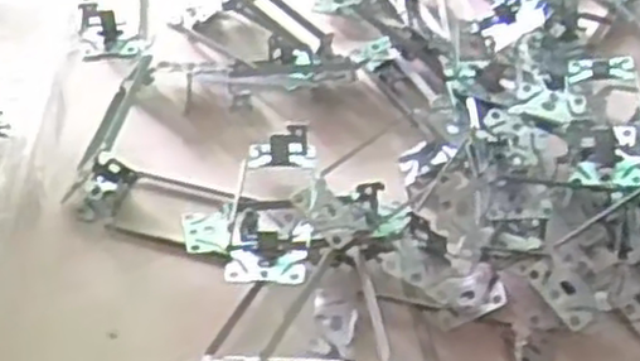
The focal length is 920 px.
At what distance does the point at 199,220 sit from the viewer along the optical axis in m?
0.417

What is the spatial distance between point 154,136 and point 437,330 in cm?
17.5

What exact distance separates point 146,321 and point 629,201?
0.225m

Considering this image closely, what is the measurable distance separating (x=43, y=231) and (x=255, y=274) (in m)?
0.115

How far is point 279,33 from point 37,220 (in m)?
0.164

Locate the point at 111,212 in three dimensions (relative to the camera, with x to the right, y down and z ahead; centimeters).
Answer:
(-10.3, 1.6, 44.9)

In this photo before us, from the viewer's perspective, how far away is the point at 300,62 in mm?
500

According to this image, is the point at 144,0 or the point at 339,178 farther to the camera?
the point at 144,0

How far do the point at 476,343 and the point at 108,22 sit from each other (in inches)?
10.67

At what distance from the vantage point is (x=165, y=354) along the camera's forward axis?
40.4 centimetres

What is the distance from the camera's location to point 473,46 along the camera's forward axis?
0.530 m

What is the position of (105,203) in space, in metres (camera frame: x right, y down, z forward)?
(-0.106, 0.012, 0.450)

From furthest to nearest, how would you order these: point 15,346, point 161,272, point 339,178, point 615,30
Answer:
point 615,30
point 339,178
point 161,272
point 15,346

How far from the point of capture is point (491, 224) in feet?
1.375

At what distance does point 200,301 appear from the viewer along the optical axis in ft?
1.398

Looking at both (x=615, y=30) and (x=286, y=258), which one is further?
(x=615, y=30)

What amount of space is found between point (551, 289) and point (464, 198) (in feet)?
0.176

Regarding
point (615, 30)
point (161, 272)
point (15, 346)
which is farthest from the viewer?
point (615, 30)

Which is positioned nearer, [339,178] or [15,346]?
[15,346]

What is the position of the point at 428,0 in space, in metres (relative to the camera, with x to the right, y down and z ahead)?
(0.065, -0.108, 0.551)

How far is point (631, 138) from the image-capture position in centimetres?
44.5

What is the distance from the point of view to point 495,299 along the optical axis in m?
0.407

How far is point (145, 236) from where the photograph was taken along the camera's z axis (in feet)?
1.462
